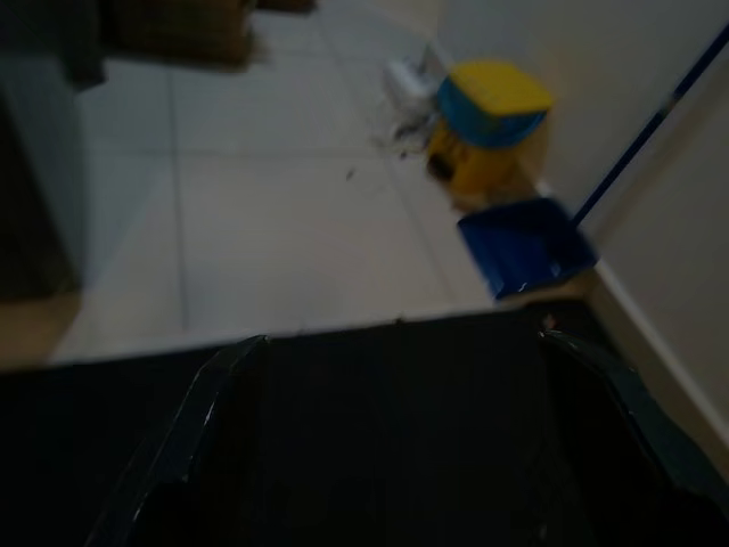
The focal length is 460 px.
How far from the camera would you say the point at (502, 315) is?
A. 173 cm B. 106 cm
B

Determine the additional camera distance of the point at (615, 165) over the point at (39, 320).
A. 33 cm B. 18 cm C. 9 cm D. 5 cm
B

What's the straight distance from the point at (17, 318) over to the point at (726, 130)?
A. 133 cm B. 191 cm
A

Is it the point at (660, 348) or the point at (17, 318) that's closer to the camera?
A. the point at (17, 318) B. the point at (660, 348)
A

